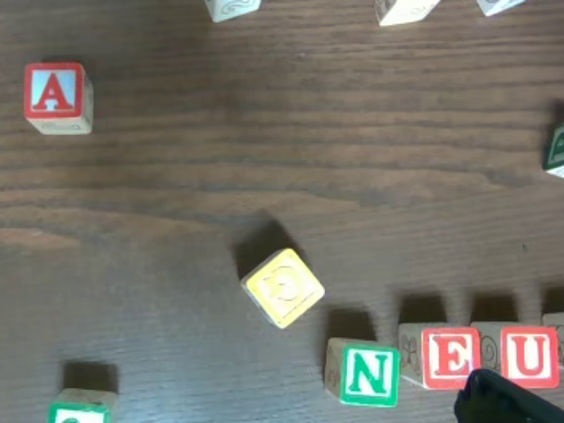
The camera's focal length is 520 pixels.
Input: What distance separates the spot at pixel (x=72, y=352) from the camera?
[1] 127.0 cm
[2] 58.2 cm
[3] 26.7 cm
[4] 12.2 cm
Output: 3
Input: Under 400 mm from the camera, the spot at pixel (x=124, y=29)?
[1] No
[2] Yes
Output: 2
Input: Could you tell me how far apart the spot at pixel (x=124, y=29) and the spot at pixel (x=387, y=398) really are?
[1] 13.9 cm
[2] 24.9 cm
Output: 2
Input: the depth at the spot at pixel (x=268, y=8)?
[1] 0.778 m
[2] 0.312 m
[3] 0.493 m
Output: 2
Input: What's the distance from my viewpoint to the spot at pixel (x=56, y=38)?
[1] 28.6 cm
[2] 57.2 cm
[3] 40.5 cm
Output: 1
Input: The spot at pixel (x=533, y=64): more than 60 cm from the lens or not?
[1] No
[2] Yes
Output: 1
